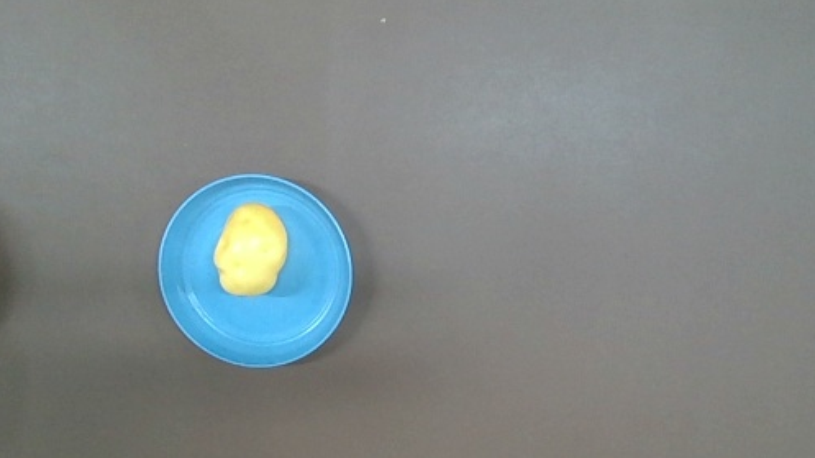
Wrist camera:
<question>the blue plate broader than 300 millimetres
(yes/no)</question>
<answer>no</answer>
<question>What gripper opening do I need for the yellow potato, in mm? Roughly is fine. Reply in plain English.</question>
<answer>A gripper closing on the yellow potato needs an opening of about 67 millimetres.</answer>
<question>What depth would a depth sensor at the camera report for the blue plate, in mm? Roughly is fine. Reply in plain English.</question>
<answer>The z-distance from the camera to the blue plate is 670 millimetres.</answer>
<question>How far into the scene is the yellow potato, counting from the camera, in mm? Roughly is fine. Reply in plain English.</question>
<answer>The depth of the yellow potato is 613 millimetres.</answer>
